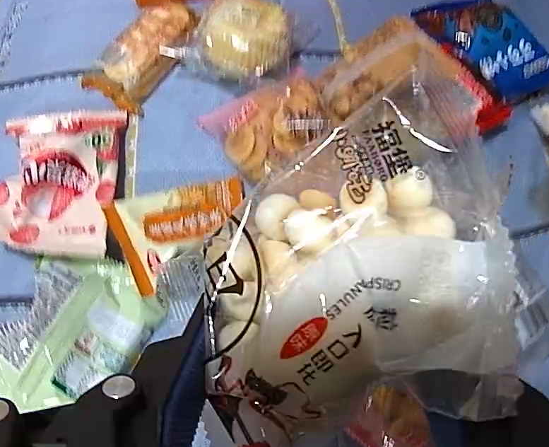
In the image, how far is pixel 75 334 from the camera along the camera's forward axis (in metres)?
0.211

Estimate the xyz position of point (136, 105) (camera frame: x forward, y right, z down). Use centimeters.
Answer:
(27.7, -9.5, -7.8)

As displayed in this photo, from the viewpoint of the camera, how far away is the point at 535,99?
31.5 centimetres

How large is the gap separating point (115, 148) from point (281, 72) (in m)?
0.122

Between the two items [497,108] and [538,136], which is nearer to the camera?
[497,108]

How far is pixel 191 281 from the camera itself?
0.808ft

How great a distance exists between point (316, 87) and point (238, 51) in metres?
0.057

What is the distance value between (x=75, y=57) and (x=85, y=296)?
18.8 cm

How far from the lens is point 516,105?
31.1cm

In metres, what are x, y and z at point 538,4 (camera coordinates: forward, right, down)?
(0.367, 0.285, -0.238)

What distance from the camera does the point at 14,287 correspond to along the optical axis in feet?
0.770

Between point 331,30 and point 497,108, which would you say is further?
point 331,30

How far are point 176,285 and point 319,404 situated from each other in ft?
0.530

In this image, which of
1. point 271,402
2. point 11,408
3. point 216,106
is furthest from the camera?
point 216,106

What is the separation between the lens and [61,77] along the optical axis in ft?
0.942

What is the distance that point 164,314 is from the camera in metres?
0.238

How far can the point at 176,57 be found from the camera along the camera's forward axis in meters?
0.284

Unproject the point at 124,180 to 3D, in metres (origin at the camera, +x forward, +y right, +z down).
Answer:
(0.265, -0.096, -0.027)

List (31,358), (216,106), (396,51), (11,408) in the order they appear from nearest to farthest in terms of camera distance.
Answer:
(11,408)
(31,358)
(396,51)
(216,106)

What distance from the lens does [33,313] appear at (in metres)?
0.201

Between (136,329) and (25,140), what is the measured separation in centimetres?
13.4

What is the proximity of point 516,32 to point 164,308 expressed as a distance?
33.5cm

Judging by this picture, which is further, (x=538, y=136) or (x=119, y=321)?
(x=538, y=136)
